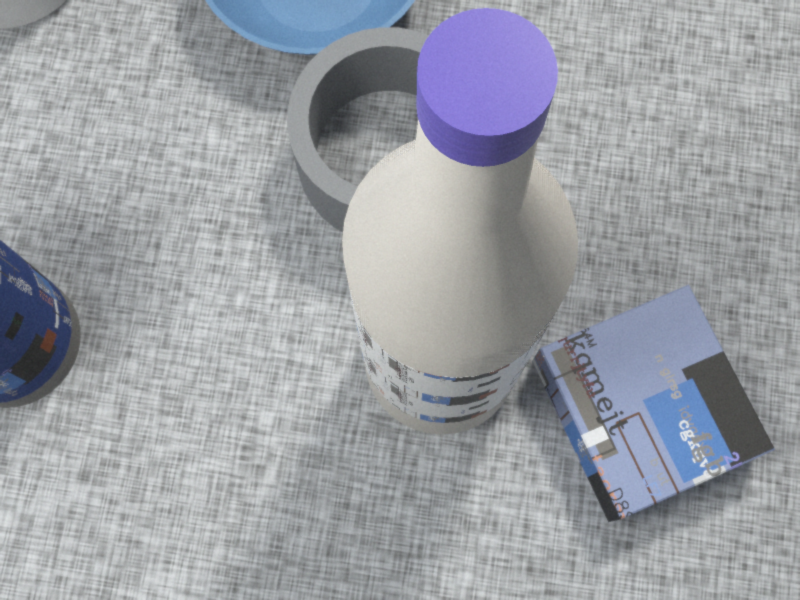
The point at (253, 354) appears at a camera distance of 51.0 cm.
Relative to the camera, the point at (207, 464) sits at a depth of 49.6 cm.
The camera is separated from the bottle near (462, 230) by 27.2 cm.
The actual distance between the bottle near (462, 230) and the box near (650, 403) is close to 23.2 cm.
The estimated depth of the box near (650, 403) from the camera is 47.1 cm.
